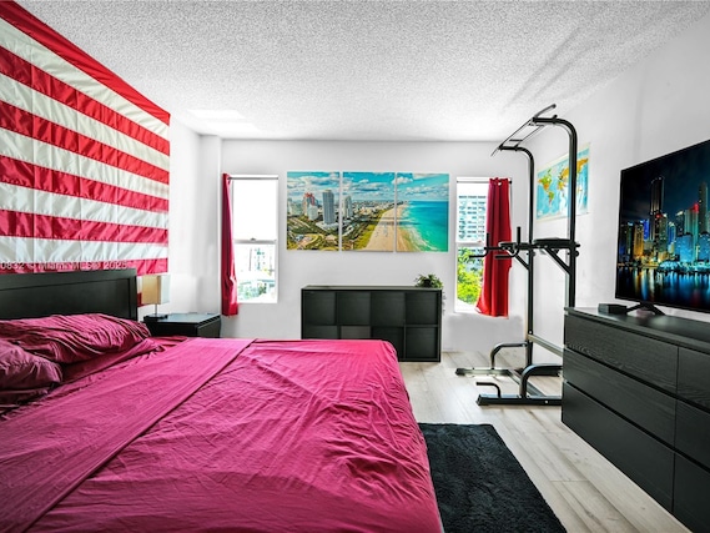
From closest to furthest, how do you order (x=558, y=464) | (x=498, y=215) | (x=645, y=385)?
1. (x=645, y=385)
2. (x=558, y=464)
3. (x=498, y=215)

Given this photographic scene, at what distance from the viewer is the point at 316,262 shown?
4522 mm

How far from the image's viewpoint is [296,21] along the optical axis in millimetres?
2222

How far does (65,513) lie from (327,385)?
3.20ft

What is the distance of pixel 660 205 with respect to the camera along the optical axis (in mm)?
2006

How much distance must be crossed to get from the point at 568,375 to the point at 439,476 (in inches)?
43.1

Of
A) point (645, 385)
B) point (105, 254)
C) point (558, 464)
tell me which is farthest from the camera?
point (105, 254)

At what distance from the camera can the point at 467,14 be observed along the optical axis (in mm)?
2093

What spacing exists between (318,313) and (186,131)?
246 centimetres

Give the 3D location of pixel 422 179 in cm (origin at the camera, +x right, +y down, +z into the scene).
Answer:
(82, -105, 443)

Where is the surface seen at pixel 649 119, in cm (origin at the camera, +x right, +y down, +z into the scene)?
(202, -101, 246)

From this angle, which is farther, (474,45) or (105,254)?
(105,254)

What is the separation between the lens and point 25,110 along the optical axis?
85.3 inches

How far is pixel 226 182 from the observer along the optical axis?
442cm

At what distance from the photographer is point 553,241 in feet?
8.76

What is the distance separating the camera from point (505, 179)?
4378mm

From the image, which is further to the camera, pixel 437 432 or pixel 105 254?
pixel 105 254

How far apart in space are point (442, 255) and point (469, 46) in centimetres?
246

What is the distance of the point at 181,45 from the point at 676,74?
125 inches

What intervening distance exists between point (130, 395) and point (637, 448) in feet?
7.61

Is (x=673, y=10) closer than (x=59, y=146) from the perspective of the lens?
Yes

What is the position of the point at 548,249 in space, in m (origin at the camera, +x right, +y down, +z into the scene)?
(1.43, -0.13, 2.68)

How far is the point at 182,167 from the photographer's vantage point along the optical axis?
159 inches
